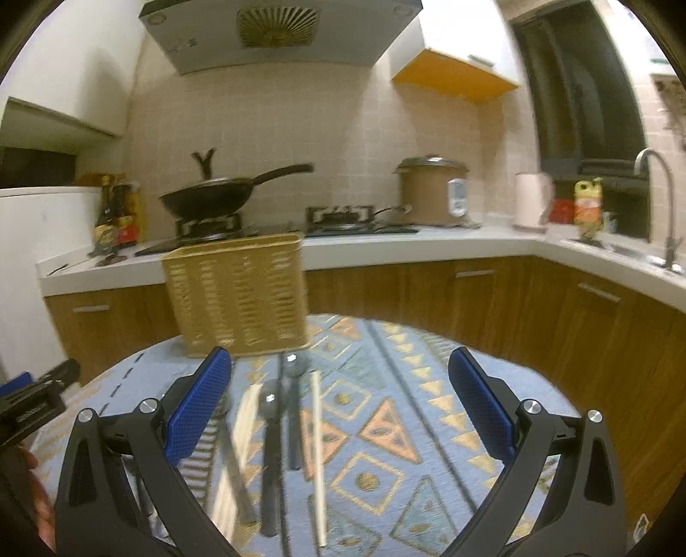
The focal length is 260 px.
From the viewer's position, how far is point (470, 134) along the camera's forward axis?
1.130 metres

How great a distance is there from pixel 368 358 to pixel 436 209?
2.192 feet

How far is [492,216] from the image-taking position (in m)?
1.196

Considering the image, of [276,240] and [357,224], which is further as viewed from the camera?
[357,224]

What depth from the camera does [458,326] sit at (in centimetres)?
68.0

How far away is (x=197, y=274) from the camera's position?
287 millimetres

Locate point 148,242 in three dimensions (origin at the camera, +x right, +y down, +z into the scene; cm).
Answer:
(-76.6, -14.6, 83.9)

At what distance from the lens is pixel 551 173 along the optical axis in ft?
3.348

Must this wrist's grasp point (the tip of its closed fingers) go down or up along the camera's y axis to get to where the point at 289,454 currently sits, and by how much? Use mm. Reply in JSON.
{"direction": "down", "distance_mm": 112}

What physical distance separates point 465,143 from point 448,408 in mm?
1348

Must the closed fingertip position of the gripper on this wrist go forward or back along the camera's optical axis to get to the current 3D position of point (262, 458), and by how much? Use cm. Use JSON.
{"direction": "forward", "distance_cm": 4.8}

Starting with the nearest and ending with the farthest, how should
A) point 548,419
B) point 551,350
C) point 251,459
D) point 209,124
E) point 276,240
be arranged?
point 548,419
point 251,459
point 276,240
point 551,350
point 209,124

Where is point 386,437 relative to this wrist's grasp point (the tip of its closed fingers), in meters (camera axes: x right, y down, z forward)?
(0.038, 0.103, 0.071)

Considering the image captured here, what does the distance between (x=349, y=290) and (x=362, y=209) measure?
39.5 centimetres

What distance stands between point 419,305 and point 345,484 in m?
0.514

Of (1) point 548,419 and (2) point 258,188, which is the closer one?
(1) point 548,419

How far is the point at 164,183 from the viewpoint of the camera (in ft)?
2.903

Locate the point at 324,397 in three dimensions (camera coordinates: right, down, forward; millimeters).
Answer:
(-18, 123, 255)

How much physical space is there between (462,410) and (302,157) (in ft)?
3.434

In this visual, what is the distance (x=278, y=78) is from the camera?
874 millimetres

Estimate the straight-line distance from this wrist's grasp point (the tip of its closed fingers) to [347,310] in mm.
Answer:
455

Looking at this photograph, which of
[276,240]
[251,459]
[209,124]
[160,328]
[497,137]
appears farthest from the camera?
[497,137]

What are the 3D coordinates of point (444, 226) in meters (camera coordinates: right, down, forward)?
(0.337, -0.171, 0.812)

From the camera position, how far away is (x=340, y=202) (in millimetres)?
1091

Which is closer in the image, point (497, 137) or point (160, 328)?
point (160, 328)

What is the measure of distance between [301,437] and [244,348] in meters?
0.163

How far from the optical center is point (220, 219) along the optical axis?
29.29 inches
